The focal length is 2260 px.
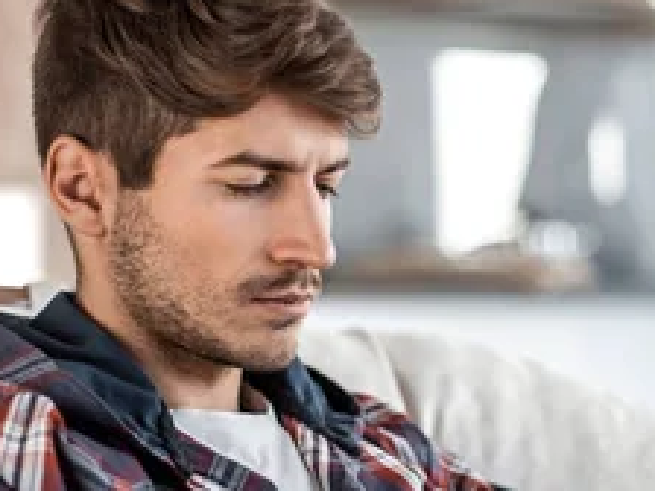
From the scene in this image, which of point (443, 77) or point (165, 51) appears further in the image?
point (443, 77)

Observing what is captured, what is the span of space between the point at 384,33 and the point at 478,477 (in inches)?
125

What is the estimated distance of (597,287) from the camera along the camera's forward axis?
4.77 metres

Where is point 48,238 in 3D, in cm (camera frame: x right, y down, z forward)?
(-49, -1, 404)

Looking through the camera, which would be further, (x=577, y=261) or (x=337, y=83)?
(x=577, y=261)

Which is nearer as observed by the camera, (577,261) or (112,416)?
(112,416)

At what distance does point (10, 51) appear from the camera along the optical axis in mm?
4003

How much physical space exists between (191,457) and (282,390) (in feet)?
0.69

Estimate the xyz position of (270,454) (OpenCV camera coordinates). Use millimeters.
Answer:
(-46, 168, 1819)

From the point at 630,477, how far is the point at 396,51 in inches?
118

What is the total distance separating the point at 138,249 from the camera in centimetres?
173

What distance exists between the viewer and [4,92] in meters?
3.99

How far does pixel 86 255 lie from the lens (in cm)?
179

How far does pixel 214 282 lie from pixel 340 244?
3311mm

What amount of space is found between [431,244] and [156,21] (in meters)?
3.44

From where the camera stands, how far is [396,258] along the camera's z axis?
4533mm

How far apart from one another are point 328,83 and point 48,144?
0.78ft

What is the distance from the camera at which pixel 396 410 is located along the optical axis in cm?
208

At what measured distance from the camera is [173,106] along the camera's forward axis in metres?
1.70

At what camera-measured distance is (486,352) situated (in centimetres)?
231

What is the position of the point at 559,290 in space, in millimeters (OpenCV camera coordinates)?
(472, 91, 4574)
